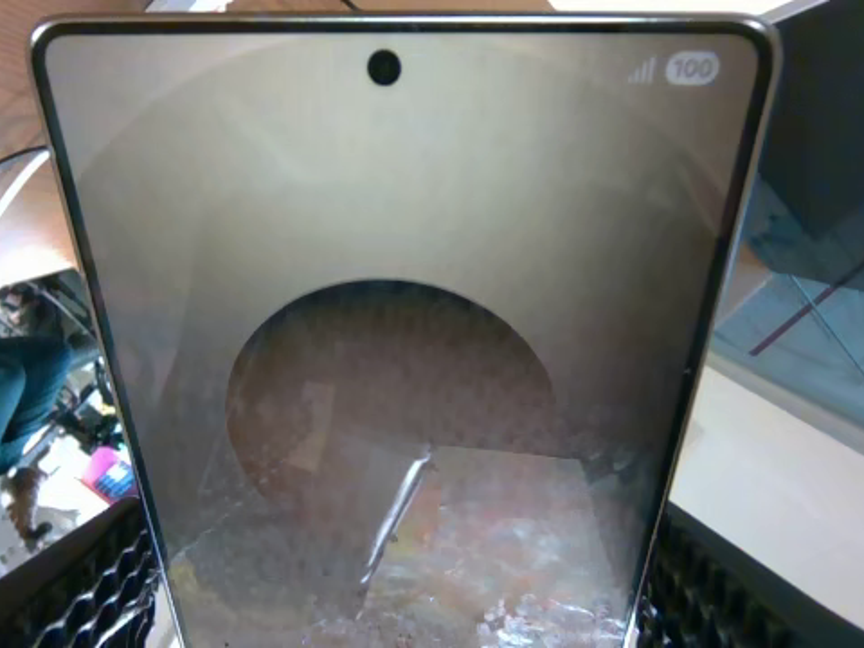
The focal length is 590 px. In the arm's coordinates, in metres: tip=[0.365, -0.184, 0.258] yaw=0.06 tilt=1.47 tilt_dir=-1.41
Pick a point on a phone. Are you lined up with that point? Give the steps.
Phone: pixel (404, 206)
Going straight down, the gripper lands at: (397, 531)
Offset right in the picture ~ 0.038 m
Offset up in the picture ~ 0.011 m
Picture right, in the arm's axes = (cos(yaw), sin(yaw)) = (cos(0.06), sin(0.06)) = (0.998, 0.060)
Picture up, in the arm's axes = (-sin(yaw), cos(yaw)) = (-0.060, 0.998)
Move = offset right * picture right + offset up * picture up = 0.038 * (0.998, 0.060) + 0.011 * (-0.060, 0.998) = (0.037, 0.013) m
New position = tip + move = (0.365, -0.184) + (0.037, 0.013) = (0.402, -0.171) m
Distance to move = sqrt(0.037**2 + 0.013**2) = 0.039 m
Lined up (within 0.02 m)? 0.039 >= 0.02, so no
